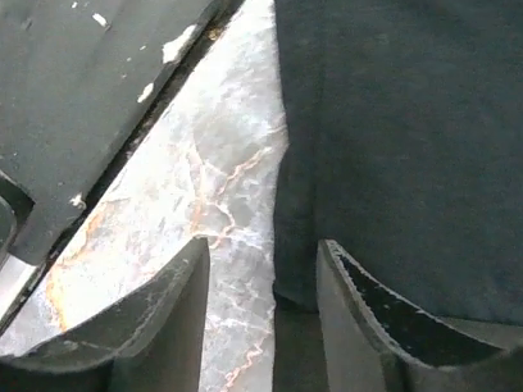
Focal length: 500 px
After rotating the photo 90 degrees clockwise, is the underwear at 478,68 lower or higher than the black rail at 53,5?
lower

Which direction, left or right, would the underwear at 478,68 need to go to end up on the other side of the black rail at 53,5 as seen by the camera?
left

